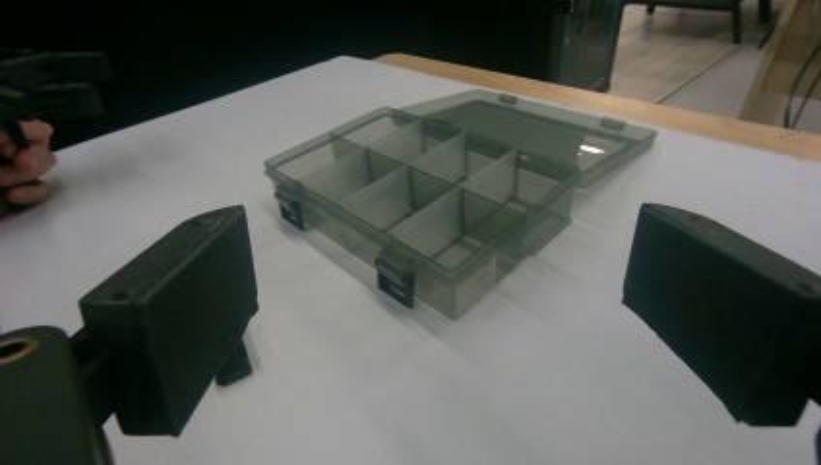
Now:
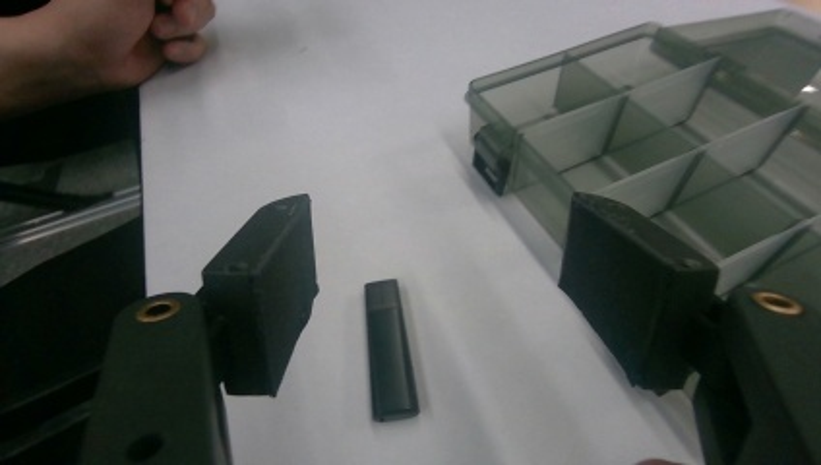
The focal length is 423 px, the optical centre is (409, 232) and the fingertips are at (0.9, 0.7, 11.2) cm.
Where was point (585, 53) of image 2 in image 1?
[346, 131]
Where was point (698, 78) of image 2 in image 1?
[416, 131]
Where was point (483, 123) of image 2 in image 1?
[277, 183]
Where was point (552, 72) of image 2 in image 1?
[326, 147]
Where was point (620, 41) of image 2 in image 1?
[369, 121]
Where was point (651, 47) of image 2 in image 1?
[393, 122]
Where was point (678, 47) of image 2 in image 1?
[409, 119]
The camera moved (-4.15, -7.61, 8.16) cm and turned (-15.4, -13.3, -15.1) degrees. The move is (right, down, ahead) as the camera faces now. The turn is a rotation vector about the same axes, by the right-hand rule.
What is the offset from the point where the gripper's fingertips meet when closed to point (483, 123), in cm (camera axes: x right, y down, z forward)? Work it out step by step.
Match in image 1: (277, 183)
Lens distortion: small
With the camera's turn undone = (277, 183) rotated by (15.4, 13.3, 15.1) degrees = (406, 45)
Shift in y = 45 − 123 = -78 px
Pixels from centre = 45 − 232 = -187 px
Depth = (focal length × move down − pixels from centre × move ahead) / shift = (423 × (-7.61) − (-187) × 8.16) / (-78) = (-3219.03 − (-1525.92)) / (-78) = -1693.11 / (-78) = 21.7 cm
Right of the camera = (x − centre x) × depth / focal length = (483 − 409) × 21.7 / 423 = 3.8 cm
Down from the camera = (y − centre y) × depth / focal length = (123 − 232) × 21.7 / 423 = -5.6 cm
From the fingertips = (right, down, depth) − fingertips = (3.8, -5.6, 21.7) − (0.9, 0.7, 11.2) = (2.9, -6.3, 10.5) cm
Would closing now pinch that exact spot? no
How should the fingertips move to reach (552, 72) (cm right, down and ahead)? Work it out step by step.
Match in image 1: (326, 147)
Lens distortion: small
With the camera's turn undone = (326, 147) rotated by (15.4, 13.3, 15.1) degrees = (464, 14)
Shift in x = 464 − 552 = -88 px
Pixels from centre = 464 − 409 = 55 px
Depth = (focal length × move right − pixels from centre × move ahead) / shift = (423 × (-4.15) − 55 × 8.16) / (-88) = (-1755.45 − 448.8) / (-88) = -2204.25 / (-88) = 25.0 cm
Right of the camera = (x − centre x) × depth / focal length = (552 − 409) × 25.0 / 423 = 8.5 cm
Down from the camera = (y − centre y) × depth / focal length = (72 − 232) × 25.0 / 423 = -9.5 cm
From the fingertips = (right, down, depth) − fingertips = (8.5, -9.5, 25.0) − (0.9, 0.7, 11.2) = (7.6, -10.2, 13.8) cm
Would closing now pinch that exact spot? no
